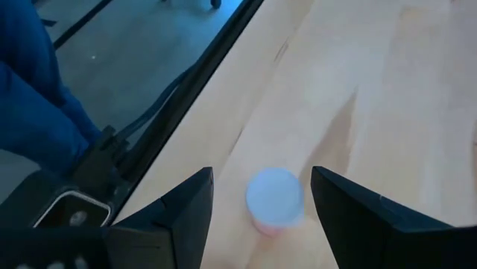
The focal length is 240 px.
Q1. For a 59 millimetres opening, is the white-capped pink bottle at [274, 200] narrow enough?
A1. Yep.

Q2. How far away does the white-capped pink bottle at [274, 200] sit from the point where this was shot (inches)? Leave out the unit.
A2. 4.2

